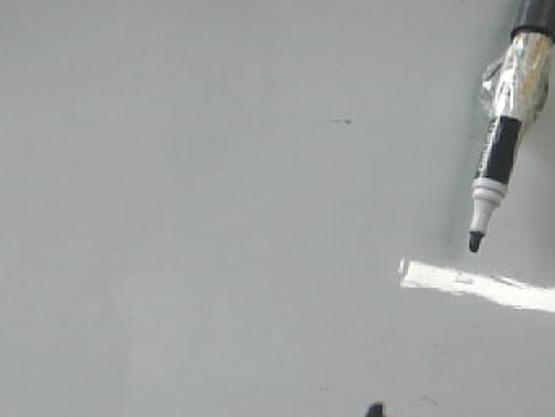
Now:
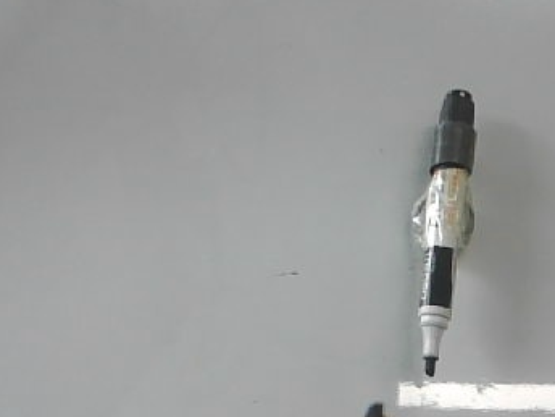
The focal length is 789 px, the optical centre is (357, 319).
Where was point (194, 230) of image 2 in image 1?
[246, 56]
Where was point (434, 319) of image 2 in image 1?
[488, 193]
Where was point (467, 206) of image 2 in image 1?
[544, 77]
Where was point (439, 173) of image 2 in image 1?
[522, 37]
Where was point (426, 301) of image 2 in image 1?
[483, 173]
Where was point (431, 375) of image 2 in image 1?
[474, 252]
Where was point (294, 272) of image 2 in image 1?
[346, 120]
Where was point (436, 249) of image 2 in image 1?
[503, 120]
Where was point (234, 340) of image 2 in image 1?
[273, 183]
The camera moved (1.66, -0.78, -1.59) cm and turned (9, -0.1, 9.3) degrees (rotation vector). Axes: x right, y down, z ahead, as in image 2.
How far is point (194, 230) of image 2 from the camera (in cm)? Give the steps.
Match in image 1: (246, 56)
Lens distortion: small
With the camera's turn undone = (246, 56) rotated by (-9, 0.1, -9.3) degrees = (222, 208)
Disparity in x = 222 - 194 = 28 px
Pixels from centre = 222 - 357 = -135 px
Depth = (focal length * move right - pixels from centre * move ahead) / disparity = (789 * 1.66 - (-135) * (-1.59)) / 28 = (1309.74 - 214.65) / 28 = 1095.09 / 28 = 39.1 cm
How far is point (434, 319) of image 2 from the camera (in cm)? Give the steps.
Match in image 1: (488, 193)
Lens distortion: small
With the camera's turn undone = (488, 193) rotated by (-9, 0.1, -9.3) degrees = (476, 298)
Disparity in x = 476 - 434 = 42 px
Pixels from centre = 476 - 357 = 119 px
Depth = (focal length * move right - pixels from centre * move ahead) / disparity = (789 * 1.66 - 119 * (-1.59)) / 42 = (1309.74 - (-189.21)) / 42 = 1498.95 / 42 = 35.7 cm
